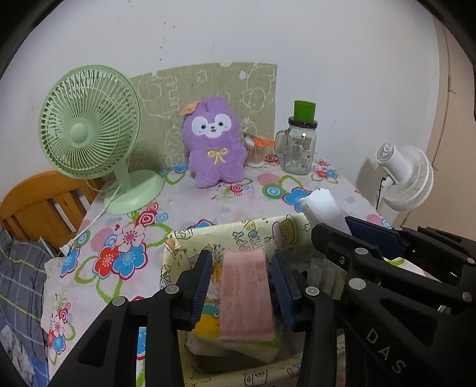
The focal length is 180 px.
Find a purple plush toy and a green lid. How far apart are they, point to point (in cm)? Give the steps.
Purple plush toy: at (214, 143), depth ≈ 37.8 cm
Green lid: at (304, 111), depth ≈ 35.7 cm
Offset in the image plane ≈ 21.7 cm
Depth offset = 37.8 − 35.7 = 2.1 cm
Total distance = √(offset in the image plane² + depth offset²) = √(21.7² + 2.1²) = 21.8 cm
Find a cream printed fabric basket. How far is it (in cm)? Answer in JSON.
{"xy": [238, 238], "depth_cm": 19.8}
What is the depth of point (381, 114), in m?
0.509
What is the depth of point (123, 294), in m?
0.214
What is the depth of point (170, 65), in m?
0.327
